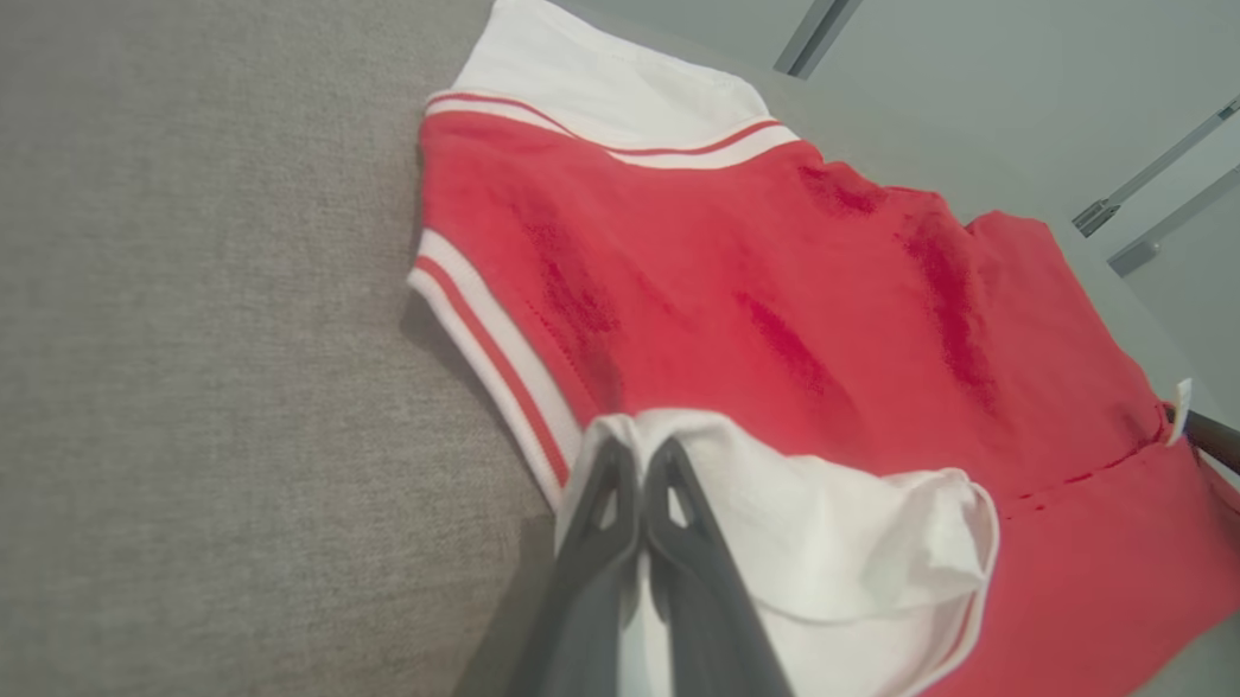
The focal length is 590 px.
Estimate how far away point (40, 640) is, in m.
0.084
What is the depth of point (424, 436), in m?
0.127
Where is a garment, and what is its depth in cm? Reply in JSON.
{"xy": [672, 267], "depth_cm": 17.3}
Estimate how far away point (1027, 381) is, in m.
0.251
